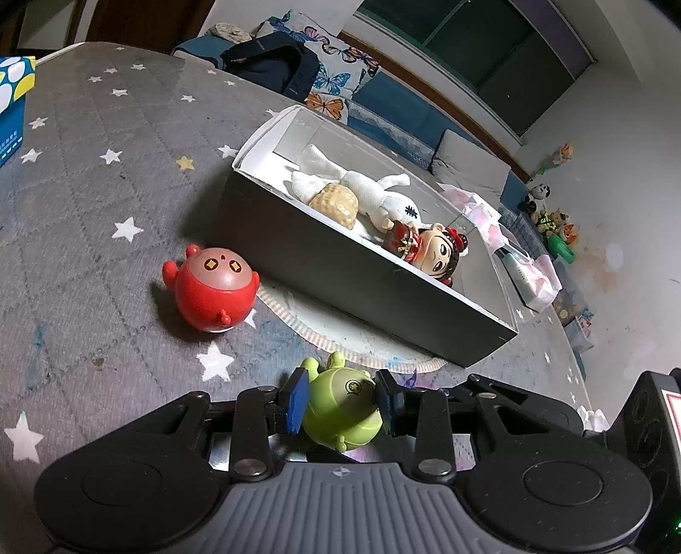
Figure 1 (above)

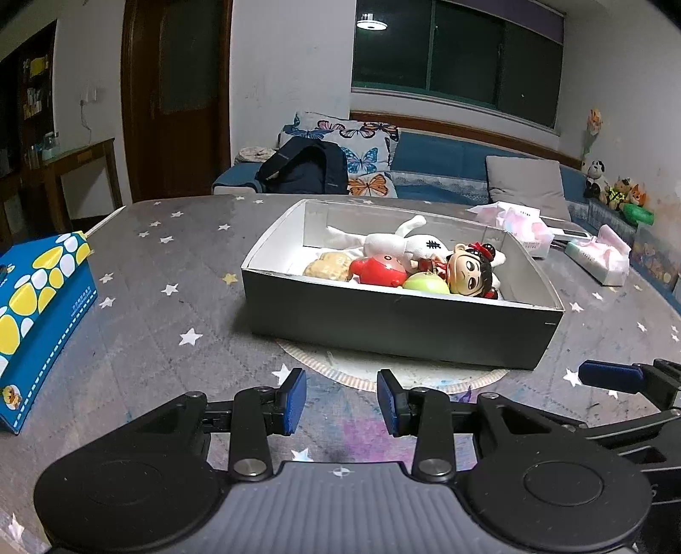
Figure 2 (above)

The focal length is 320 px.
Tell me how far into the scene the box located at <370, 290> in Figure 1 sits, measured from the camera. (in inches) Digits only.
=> 9.3
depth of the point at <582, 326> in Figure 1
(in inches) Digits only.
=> 62.6
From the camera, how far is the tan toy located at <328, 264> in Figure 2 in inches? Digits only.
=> 12.6
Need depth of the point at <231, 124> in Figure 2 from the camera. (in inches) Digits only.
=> 69.8
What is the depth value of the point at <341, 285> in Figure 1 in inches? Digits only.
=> 9.3
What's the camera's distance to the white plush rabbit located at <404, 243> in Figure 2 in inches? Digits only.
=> 14.6
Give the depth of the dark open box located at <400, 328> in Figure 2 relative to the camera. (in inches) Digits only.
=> 10.0
